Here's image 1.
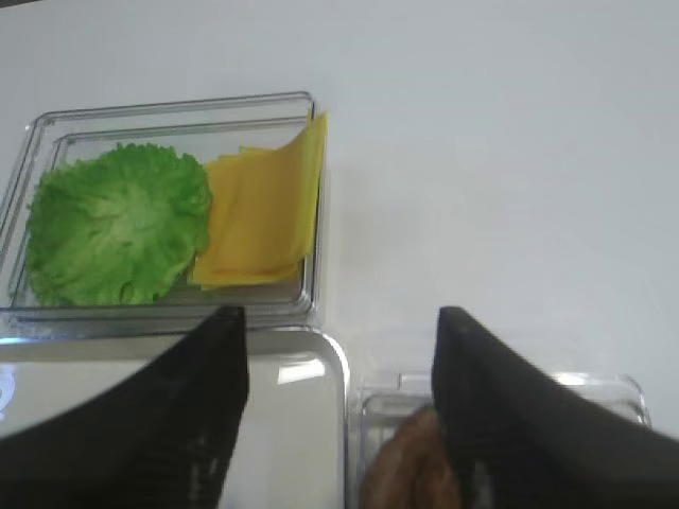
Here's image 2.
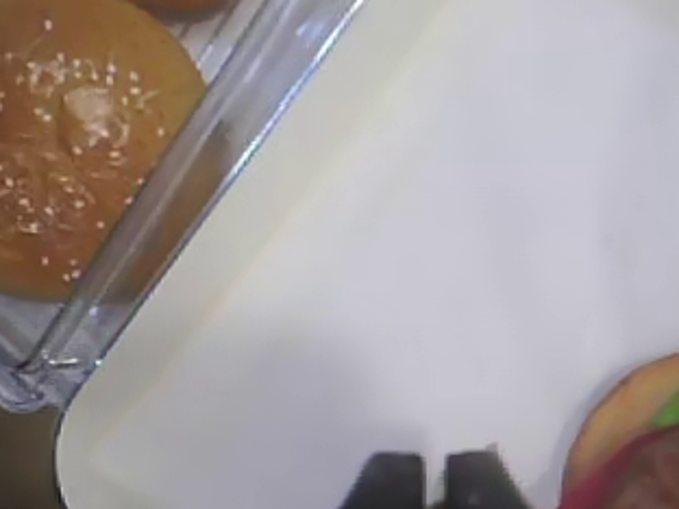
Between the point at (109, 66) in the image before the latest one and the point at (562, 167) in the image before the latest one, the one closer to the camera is the point at (562, 167) in the image before the latest one.
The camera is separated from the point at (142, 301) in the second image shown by 312 mm.
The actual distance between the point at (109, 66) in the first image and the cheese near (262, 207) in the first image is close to 229 mm.
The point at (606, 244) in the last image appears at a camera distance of 280 mm.
